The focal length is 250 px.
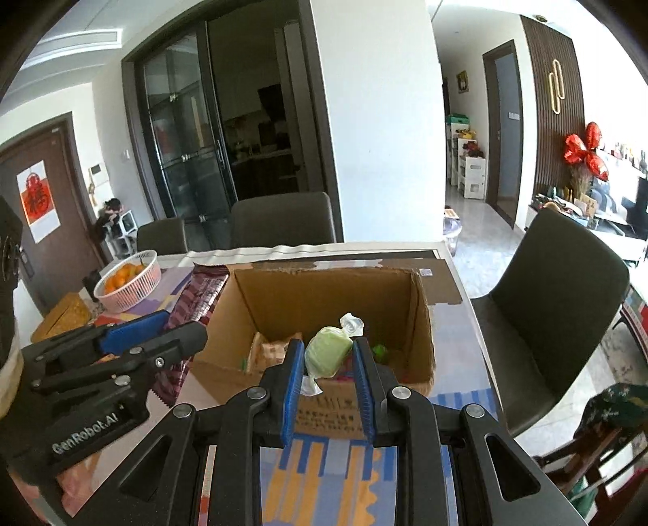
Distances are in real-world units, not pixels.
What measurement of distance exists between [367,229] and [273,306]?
119.8cm

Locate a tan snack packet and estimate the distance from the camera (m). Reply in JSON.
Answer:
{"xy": [271, 352], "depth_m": 0.327}

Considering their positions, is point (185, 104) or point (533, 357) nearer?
point (533, 357)

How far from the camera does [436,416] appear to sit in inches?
2.64

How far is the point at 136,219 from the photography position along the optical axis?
1724 mm

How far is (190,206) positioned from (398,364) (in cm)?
198.7

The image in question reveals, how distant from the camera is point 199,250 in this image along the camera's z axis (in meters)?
1.962

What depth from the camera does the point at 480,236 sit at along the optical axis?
2.123 meters

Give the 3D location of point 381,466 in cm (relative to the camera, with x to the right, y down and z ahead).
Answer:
(6.2, 21.6, 22.3)

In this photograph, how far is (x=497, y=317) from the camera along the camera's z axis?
648 millimetres

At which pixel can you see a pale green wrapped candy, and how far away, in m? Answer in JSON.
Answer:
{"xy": [326, 352], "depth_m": 0.120}

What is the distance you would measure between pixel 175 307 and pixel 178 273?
0.638m

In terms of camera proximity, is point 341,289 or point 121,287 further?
point 121,287

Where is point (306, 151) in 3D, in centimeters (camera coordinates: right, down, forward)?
(-13.2, -80.6, 143.3)

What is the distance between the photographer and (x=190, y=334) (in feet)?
0.404

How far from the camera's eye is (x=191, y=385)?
343 mm

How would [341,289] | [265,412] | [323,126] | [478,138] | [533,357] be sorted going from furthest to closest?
[478,138]
[323,126]
[533,357]
[341,289]
[265,412]

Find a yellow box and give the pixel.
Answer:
(61, 316)

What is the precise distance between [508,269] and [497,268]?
4.364 ft

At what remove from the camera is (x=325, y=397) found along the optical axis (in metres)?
0.182
